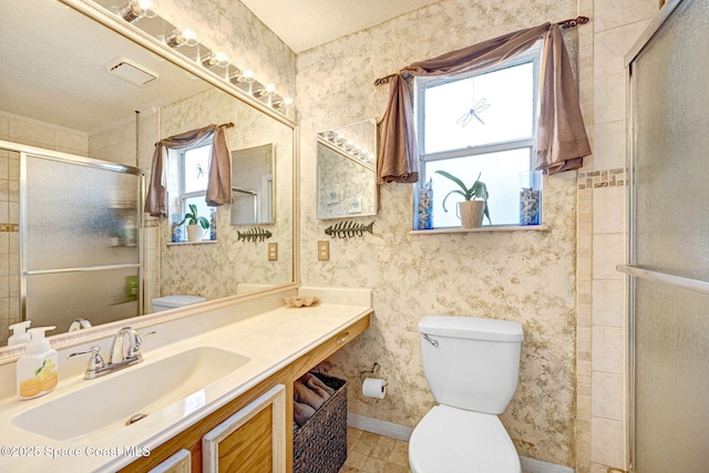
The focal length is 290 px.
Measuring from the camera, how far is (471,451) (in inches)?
40.5

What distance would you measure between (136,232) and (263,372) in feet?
2.47

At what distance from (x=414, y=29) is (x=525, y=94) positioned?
2.34 ft

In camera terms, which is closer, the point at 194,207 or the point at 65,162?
the point at 65,162

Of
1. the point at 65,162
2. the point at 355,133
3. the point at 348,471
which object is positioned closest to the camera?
the point at 65,162

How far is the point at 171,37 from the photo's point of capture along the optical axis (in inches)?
47.3

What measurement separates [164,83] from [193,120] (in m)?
0.17

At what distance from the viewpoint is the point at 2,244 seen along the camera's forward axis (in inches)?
31.6

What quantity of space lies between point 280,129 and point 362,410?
1.84 metres

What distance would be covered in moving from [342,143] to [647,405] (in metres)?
1.86

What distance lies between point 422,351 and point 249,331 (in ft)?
2.74

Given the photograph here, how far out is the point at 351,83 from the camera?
179 centimetres

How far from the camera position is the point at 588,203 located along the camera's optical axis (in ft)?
4.17

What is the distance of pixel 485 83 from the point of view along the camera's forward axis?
1.56 meters

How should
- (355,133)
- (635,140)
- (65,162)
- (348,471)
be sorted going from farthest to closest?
(355,133) > (348,471) > (635,140) > (65,162)

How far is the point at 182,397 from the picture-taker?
1028 mm

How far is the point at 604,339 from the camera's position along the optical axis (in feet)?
4.11

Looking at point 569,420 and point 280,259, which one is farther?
point 280,259

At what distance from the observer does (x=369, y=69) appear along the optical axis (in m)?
1.74

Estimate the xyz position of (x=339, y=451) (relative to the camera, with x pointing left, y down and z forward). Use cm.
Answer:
(8, 110, 146)

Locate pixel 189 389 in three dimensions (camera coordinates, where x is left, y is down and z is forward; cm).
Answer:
(62, 57, 107)

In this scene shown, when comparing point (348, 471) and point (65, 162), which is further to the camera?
point (348, 471)

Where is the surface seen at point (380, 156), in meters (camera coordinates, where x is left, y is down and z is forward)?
(-0.15, -0.46, 1.64)
